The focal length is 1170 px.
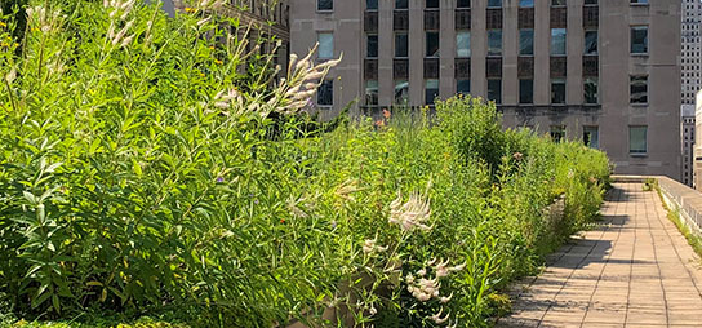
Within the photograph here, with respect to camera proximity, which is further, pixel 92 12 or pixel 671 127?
pixel 671 127

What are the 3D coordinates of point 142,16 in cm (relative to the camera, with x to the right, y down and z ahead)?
(-89, -63, 502)

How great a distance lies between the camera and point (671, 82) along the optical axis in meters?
60.2

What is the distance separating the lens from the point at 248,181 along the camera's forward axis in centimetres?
471

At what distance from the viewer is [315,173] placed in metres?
6.50

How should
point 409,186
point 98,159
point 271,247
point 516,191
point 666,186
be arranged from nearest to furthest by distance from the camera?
point 98,159
point 271,247
point 409,186
point 516,191
point 666,186

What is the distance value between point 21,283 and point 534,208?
1159 centimetres

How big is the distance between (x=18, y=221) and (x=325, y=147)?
3.91 m

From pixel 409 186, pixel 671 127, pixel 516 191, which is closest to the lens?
pixel 409 186

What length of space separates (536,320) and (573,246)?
8254mm

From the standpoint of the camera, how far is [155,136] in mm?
4345

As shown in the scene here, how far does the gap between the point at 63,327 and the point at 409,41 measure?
6258 cm

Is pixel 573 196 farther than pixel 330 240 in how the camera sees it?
Yes

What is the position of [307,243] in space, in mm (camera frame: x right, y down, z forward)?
(-188, 347, 5173)

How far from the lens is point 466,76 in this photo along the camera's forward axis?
213 ft

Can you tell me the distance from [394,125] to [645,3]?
163 feet

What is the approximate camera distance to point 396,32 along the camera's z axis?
66142mm

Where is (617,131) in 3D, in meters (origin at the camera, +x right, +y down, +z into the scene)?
(14.11, -1.74, 61.41)

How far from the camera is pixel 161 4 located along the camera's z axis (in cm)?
531

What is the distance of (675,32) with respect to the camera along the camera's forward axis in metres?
60.5

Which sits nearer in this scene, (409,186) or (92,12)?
(92,12)

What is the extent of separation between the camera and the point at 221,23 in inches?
230

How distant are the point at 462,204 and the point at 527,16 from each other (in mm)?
56913
